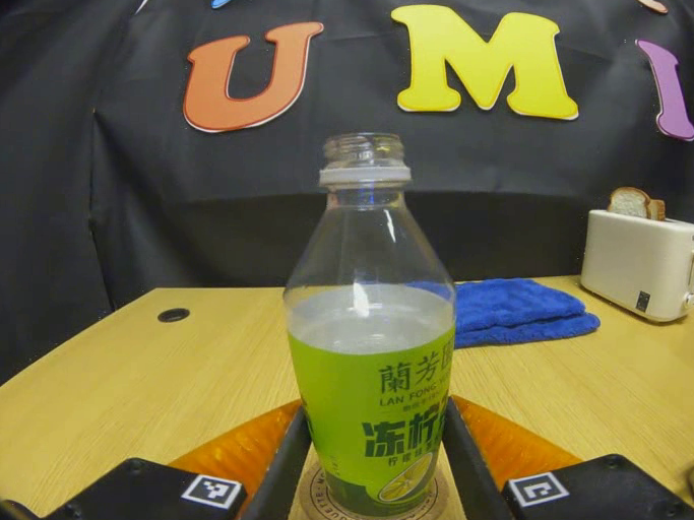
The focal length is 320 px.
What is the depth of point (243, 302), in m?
0.49
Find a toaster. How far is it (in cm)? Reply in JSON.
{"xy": [642, 260], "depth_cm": 32.9}
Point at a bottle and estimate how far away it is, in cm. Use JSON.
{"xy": [371, 288], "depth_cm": 9.3}
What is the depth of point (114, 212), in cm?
50.9
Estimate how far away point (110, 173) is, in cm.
48.2
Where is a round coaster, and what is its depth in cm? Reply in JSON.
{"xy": [335, 519], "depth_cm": 12.0}
